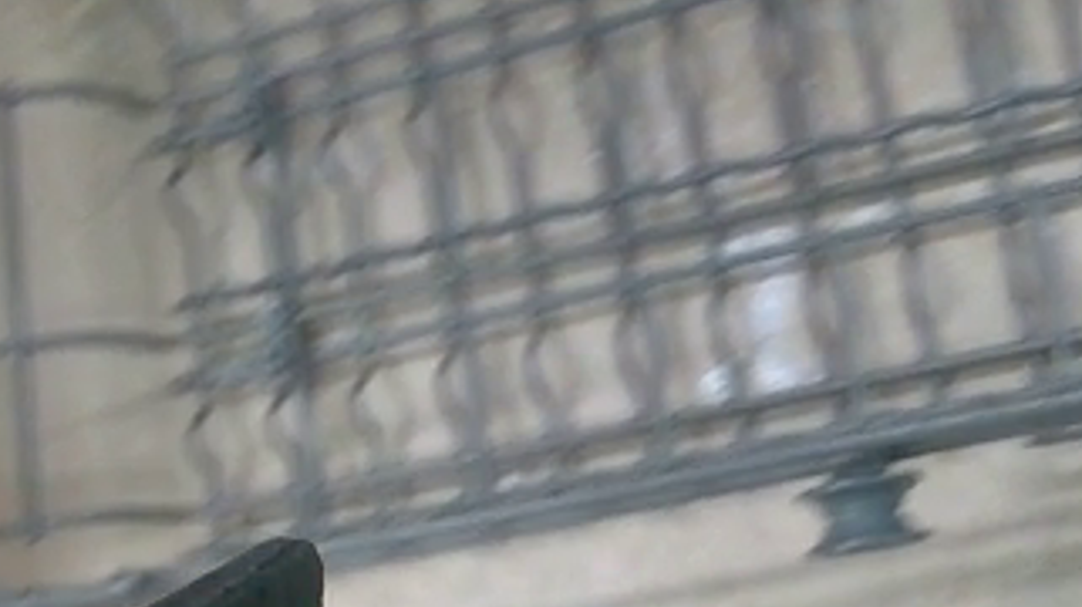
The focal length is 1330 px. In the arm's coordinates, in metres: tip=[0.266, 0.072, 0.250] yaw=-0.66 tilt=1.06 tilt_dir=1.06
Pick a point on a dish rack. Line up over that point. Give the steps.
Dish rack: pixel (658, 52)
Spot straight below the gripper: (939, 599)
Offset right in the image ≈ -0.081 m
Offset up in the image ≈ 0.170 m
Image right, in the arm's axes = (cos(yaw), sin(yaw)) = (cos(-0.66), sin(-0.66)) = (0.790, -0.613)
Image up, in the arm's axes = (-sin(yaw), cos(yaw)) = (0.613, 0.790)
Move = offset right × image right + offset up × image up = -0.081 × (0.790, -0.613) + 0.170 × (0.613, 0.790) = (0.040, 0.184) m
Target = tip + move = (0.266, 0.072) + (0.040, 0.184) = (0.306, 0.256) m
Length of the move = √(0.040² + 0.184²) = 0.188 m
Lined up before moving (within 0.02 m)? 0.188 ≥ 0.02, so no
